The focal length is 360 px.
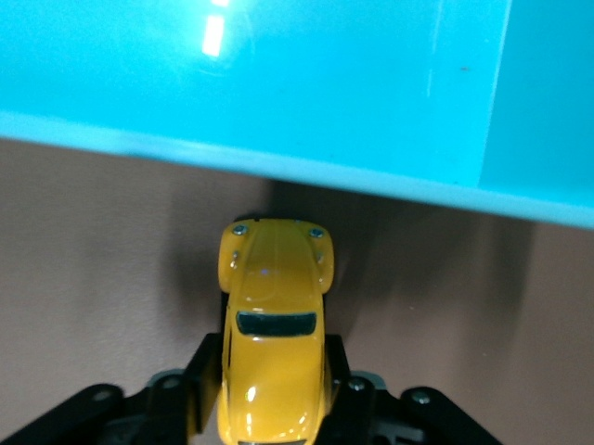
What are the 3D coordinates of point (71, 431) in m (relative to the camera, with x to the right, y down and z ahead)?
(-0.060, 0.054, 0.093)

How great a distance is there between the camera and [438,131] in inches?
6.61

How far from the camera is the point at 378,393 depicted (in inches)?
4.47

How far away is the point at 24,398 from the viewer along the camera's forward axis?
15.7cm

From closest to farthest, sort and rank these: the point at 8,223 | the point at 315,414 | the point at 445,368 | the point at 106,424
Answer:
the point at 106,424 < the point at 315,414 < the point at 8,223 < the point at 445,368

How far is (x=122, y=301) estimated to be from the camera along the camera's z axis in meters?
0.16

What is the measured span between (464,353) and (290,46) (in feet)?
0.55

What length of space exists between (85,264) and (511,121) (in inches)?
7.74

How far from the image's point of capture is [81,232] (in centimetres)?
15.5

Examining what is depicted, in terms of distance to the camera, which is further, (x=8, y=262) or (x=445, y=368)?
(x=445, y=368)

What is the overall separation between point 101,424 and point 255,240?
0.08m

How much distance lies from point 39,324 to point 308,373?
120mm

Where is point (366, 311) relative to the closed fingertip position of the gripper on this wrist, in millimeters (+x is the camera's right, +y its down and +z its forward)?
(43, -18, 7)

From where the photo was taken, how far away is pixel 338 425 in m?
0.09

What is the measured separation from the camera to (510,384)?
0.18 meters

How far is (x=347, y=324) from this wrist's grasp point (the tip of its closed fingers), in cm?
3.6

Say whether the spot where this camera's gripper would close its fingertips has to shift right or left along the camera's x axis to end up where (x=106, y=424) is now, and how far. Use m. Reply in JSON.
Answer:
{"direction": "left", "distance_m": 0.045}

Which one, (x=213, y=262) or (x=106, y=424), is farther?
(x=213, y=262)

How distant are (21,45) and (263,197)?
0.382ft

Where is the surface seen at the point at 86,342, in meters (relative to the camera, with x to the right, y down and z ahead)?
(-0.094, 0.053, 0.158)

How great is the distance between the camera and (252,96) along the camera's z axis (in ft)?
0.52

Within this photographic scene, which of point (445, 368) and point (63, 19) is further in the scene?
point (445, 368)

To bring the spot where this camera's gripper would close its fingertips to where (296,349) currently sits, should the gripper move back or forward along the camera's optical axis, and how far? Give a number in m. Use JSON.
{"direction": "back", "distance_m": 0.035}

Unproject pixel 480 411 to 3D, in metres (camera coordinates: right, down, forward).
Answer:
(0.092, 0.095, 0.180)

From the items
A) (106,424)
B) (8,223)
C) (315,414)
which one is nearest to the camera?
(106,424)

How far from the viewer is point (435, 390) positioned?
0.11 metres

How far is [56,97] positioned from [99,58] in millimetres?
25
